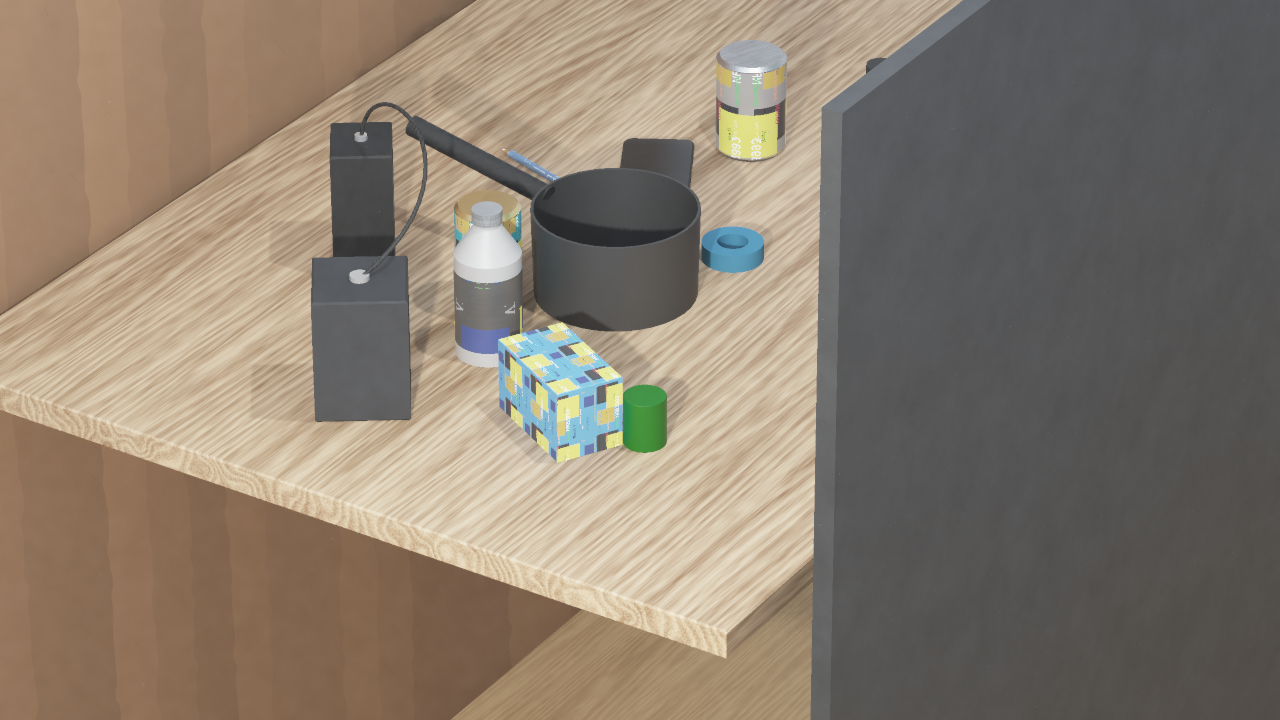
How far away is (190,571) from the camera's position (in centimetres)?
556.4

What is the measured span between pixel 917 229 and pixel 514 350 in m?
0.580

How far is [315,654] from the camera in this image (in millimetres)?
5839

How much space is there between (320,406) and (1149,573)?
85.7 centimetres

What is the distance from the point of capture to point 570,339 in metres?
4.914

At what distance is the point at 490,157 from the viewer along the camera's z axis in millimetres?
5171

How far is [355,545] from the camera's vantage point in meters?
5.850

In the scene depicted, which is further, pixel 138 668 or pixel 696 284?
pixel 138 668

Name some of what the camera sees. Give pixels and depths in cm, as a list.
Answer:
- box (560, 392): 482.6 cm

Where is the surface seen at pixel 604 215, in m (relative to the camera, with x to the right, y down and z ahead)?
(-0.036, -0.146, 5.199)

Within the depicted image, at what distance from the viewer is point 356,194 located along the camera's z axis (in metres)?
5.121

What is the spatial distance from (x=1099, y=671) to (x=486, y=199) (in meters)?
0.764

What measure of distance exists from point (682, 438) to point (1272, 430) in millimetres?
737

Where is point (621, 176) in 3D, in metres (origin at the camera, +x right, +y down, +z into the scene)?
(-0.019, -0.185, 5.179)

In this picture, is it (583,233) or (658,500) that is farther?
(583,233)

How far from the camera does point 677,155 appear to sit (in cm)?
538.8

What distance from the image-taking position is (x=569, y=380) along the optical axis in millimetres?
4846
